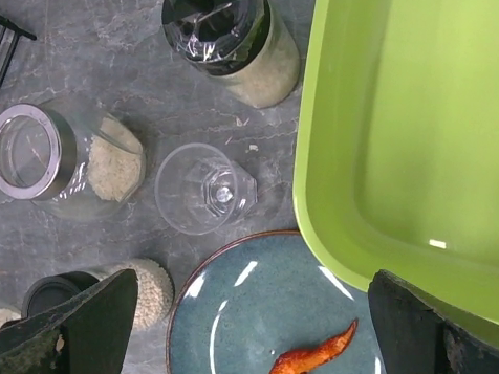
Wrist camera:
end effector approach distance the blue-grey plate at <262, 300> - 4 inches
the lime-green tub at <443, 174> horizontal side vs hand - Right
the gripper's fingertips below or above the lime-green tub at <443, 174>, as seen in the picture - Below
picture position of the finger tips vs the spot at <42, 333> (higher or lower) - Higher
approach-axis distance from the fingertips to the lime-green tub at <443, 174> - 5 inches
